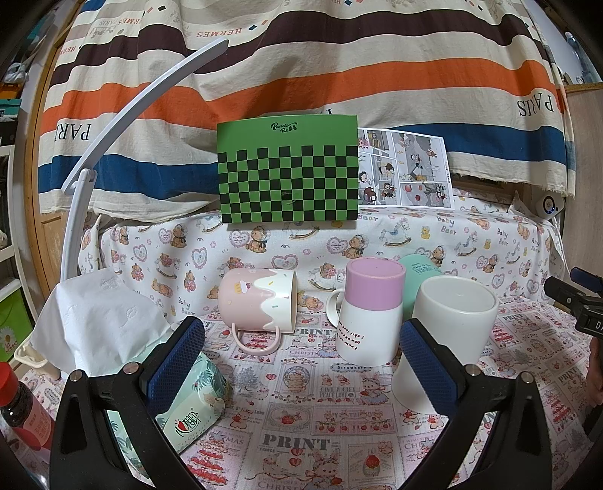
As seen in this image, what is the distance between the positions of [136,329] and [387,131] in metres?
0.489

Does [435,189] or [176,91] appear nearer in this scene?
[176,91]

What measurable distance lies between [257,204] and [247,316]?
137 mm

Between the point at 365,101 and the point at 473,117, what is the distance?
223 millimetres

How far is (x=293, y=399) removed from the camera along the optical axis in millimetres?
189

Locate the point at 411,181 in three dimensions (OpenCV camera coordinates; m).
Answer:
(0.206, -0.131, 0.381)

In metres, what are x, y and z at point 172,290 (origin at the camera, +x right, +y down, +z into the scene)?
(-0.217, 0.065, 0.347)

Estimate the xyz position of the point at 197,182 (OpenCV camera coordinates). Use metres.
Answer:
(-0.168, -0.113, 0.340)

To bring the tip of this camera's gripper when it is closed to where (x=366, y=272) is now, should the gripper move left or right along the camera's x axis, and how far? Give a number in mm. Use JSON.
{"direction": "right", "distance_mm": 64}

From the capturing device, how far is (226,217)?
0.288 metres

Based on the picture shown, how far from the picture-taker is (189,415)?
0.132 meters

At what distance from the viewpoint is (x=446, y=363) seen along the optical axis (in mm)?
63

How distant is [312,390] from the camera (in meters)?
0.201

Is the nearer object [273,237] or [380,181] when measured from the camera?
[273,237]

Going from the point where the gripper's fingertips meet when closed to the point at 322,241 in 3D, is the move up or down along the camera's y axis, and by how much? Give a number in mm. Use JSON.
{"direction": "up", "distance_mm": 49}

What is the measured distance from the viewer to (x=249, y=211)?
284 millimetres

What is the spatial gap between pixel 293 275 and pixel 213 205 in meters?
0.200

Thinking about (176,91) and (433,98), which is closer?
(176,91)

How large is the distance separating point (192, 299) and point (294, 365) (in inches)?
7.83

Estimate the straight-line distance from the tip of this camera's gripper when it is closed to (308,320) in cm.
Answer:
20.4

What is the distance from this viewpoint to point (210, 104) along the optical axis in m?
0.302

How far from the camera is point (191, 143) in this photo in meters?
0.317

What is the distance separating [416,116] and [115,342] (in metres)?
0.576

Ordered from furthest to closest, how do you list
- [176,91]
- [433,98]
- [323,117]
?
[433,98] → [176,91] → [323,117]

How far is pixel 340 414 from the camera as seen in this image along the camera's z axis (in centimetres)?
16.9

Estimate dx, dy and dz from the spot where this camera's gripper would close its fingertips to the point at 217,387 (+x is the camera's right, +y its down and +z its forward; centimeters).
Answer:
(-7.1, 8.2, 3.6)

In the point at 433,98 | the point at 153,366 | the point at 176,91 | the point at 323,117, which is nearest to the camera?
the point at 153,366
